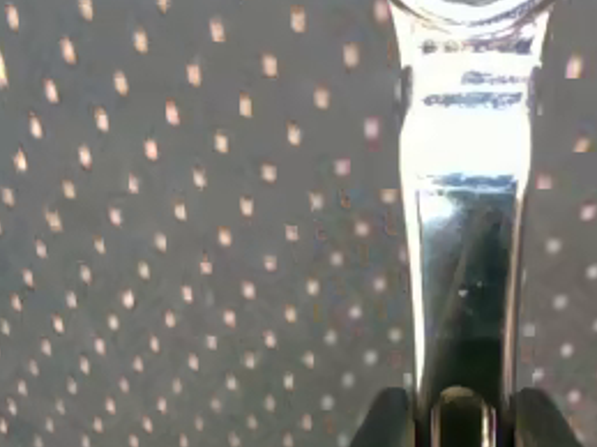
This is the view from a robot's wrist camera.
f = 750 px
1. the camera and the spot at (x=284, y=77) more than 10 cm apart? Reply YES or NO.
YES
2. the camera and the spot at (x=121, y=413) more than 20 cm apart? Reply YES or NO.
YES
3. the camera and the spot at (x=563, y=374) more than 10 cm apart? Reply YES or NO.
YES
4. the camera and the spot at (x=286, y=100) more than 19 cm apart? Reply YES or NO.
YES
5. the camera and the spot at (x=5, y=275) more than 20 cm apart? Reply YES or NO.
YES
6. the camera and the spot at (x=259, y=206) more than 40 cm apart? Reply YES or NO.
NO
